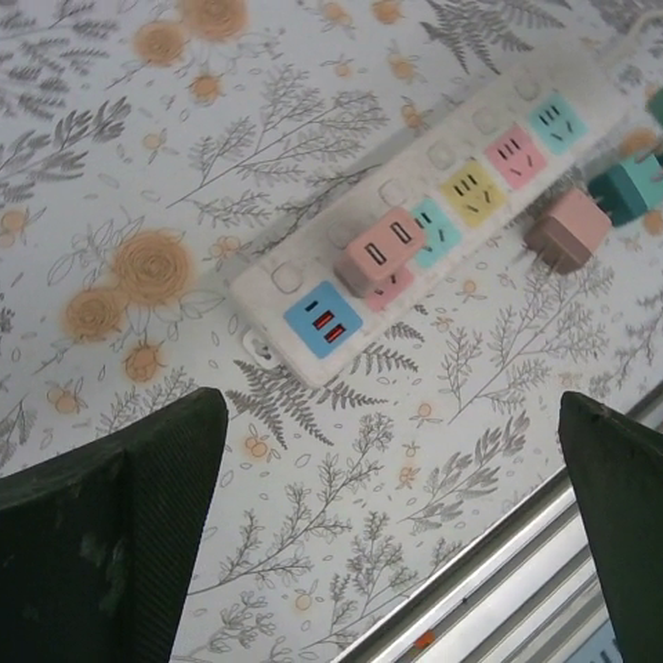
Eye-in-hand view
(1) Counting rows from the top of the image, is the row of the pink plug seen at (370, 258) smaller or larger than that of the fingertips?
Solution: Smaller
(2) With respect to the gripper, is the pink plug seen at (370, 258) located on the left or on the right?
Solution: Left
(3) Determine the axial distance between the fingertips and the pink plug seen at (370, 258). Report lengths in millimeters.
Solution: 123mm
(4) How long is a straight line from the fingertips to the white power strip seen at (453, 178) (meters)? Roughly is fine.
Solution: 0.23m
